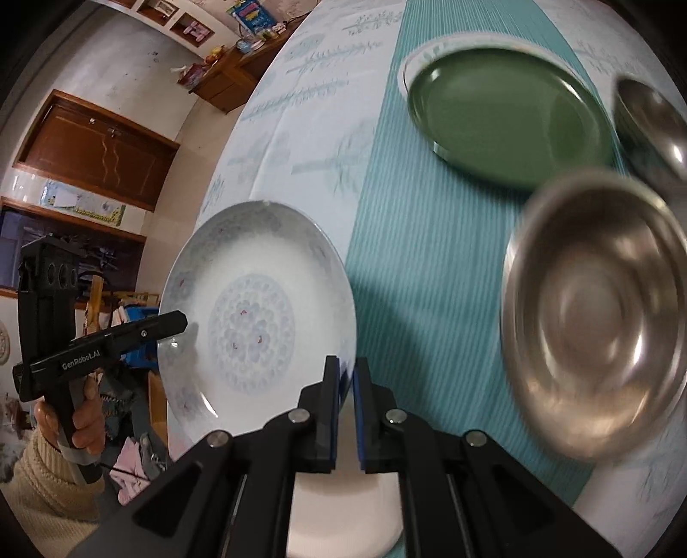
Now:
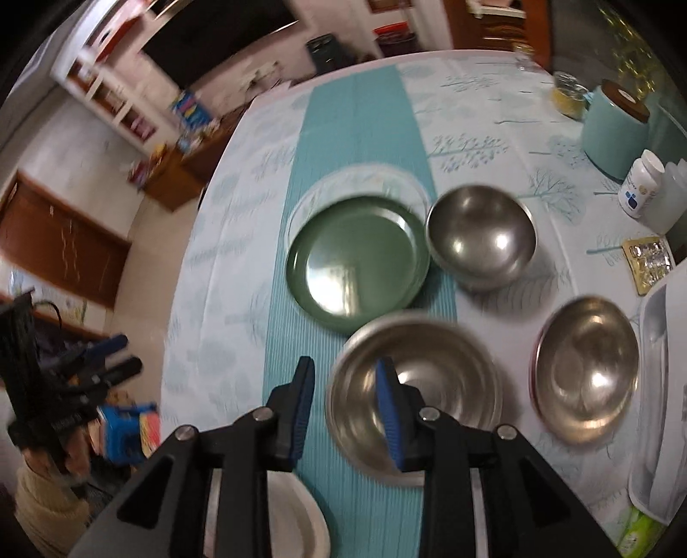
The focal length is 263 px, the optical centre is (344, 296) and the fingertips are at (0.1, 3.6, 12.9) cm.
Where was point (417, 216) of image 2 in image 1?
[590, 88]
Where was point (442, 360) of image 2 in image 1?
[628, 263]
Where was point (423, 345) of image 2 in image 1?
[607, 235]
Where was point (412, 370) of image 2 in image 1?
[588, 274]
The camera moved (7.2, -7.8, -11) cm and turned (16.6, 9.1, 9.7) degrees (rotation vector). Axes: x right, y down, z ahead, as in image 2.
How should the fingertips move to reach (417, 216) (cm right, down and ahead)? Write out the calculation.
Same point in image 1: (590, 88)
Lens distortion: too large to triangulate
Estimated depth: about 28.1 cm
Right of the camera: about 8.3 cm
Down from the camera: about -9.1 cm
From the fingertips = (right, down, depth) - fingertips = (8.3, -9.1, 28.1) - (0.1, 3.6, 12.9) = (8.2, -12.7, 15.2) cm
Between the fingers? no
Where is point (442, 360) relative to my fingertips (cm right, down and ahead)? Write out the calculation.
Same point in image 1: (628, 263)
Lens distortion: too large to triangulate
Estimated depth: about 22.6 cm
Right of the camera: about 9.0 cm
Down from the camera: about 5.9 cm
From the fingertips = (right, down, depth) - fingertips = (9.0, 5.9, 22.6) - (0.1, 3.6, 12.9) = (8.9, 2.3, 9.7) cm
Between the fingers? no
